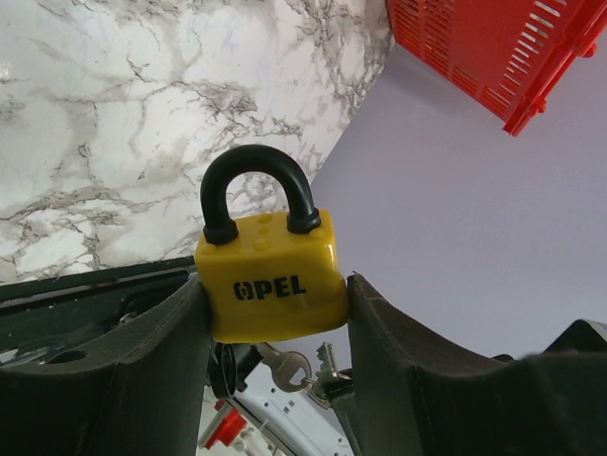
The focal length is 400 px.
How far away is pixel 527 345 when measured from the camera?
659 mm

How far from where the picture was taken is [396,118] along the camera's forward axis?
2.353ft

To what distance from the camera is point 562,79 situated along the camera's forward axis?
62.6 cm

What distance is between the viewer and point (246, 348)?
1.598 ft

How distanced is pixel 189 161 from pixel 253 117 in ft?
0.310

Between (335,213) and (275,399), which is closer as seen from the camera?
(275,399)

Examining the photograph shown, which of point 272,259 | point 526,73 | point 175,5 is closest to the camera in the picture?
point 272,259

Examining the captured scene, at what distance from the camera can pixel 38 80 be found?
0.232 meters

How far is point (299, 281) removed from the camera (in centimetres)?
12.1

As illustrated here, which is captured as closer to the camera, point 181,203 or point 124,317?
point 181,203

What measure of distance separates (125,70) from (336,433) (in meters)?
0.474

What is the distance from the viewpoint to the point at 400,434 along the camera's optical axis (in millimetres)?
61

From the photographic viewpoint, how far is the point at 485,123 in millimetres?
668

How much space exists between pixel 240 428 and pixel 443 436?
1.537 meters

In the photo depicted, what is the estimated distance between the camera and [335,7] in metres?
0.446

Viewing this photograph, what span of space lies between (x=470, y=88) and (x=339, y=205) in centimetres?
30.0

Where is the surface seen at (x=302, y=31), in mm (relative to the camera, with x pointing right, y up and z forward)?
(-1, 210, 423)

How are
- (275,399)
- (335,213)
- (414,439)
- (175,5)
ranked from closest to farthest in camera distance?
1. (414,439)
2. (175,5)
3. (275,399)
4. (335,213)

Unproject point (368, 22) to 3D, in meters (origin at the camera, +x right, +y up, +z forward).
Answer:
(0.087, 0.277, 0.533)

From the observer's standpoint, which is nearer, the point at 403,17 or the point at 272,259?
the point at 272,259

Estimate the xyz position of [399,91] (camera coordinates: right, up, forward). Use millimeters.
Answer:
(173, 246, 714)

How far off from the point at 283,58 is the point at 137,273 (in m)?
0.288

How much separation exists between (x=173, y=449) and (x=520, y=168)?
700mm
